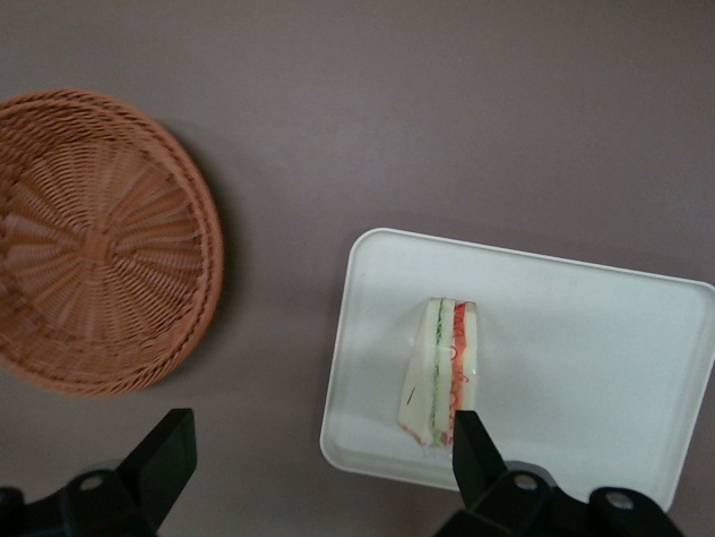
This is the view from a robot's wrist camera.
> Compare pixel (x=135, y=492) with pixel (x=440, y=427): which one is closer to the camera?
Looks like pixel (x=135, y=492).
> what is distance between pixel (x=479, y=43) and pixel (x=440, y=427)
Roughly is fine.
Looks like 35 cm.
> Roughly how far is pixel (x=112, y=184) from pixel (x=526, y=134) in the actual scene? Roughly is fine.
42 cm or so.
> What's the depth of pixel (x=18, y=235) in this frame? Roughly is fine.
Around 46 cm.
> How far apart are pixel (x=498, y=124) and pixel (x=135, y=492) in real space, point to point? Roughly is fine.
Around 42 cm, point to point.
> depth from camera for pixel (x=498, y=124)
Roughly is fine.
Somewhere near 43 cm.
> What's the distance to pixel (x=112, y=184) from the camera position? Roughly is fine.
Its depth is about 45 cm.
